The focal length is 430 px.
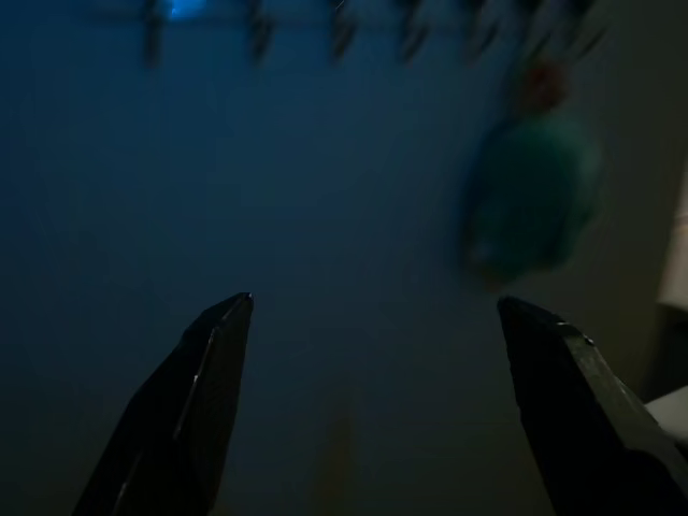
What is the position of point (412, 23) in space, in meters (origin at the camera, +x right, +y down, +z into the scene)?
(0.041, -0.141, 0.256)

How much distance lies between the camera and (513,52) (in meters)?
0.29

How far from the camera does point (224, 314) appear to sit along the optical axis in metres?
0.09

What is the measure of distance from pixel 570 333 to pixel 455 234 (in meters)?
0.24

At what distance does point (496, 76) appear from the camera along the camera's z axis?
29.5 cm

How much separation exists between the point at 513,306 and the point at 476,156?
0.23m

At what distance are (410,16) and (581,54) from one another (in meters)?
0.15

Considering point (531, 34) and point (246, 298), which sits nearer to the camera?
point (246, 298)

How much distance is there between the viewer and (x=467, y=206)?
1.047 ft

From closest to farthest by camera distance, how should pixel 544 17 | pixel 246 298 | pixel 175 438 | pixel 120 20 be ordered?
1. pixel 175 438
2. pixel 246 298
3. pixel 120 20
4. pixel 544 17

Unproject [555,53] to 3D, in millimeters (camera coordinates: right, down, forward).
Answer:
(154, -149, 309)

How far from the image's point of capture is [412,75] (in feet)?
0.88

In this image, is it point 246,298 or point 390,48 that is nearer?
point 246,298

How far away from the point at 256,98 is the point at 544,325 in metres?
0.20

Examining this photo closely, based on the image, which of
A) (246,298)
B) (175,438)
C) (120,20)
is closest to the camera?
(175,438)

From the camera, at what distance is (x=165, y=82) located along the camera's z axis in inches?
8.33

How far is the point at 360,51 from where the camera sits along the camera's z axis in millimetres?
247

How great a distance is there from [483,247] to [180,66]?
242 mm

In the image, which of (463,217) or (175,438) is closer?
(175,438)

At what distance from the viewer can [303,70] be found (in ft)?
0.78

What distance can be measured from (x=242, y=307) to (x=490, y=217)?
26.6cm

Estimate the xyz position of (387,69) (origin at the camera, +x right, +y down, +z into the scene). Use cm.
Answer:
(2.6, -11.4, 25.8)

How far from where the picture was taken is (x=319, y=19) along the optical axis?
0.759 feet
